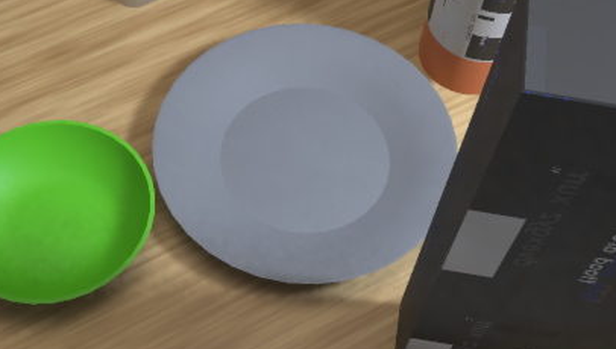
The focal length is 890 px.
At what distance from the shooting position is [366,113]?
651mm

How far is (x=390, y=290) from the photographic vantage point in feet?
1.92

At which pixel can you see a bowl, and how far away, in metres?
[47, 211], 0.597 metres

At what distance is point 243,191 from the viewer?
0.61 meters

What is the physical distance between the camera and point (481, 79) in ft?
2.14

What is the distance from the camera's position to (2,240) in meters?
0.58

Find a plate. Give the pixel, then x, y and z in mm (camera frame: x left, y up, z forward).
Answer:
[304,154], at (3, 14, 631)

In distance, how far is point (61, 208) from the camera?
59.9 cm

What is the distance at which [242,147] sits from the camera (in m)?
0.63
